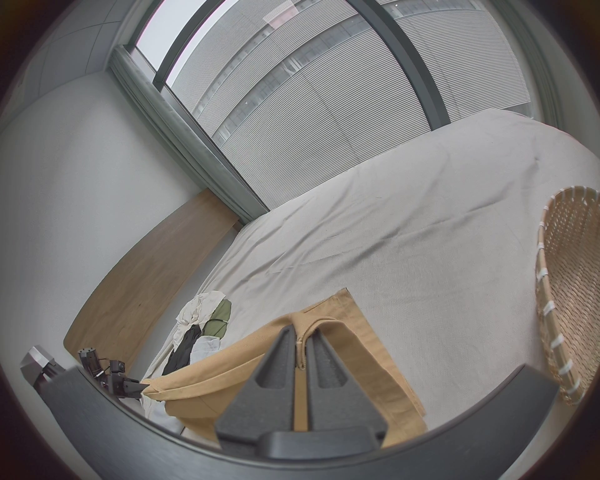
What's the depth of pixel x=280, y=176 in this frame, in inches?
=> 45.5 in or so.
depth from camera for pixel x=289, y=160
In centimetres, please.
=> The depth is 106.4 cm.
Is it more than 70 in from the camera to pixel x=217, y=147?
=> no
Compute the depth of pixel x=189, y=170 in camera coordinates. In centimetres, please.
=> Maybe 112.5 cm.
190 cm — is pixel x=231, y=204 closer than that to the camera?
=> yes
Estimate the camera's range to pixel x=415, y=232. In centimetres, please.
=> Maybe 28.8 cm.
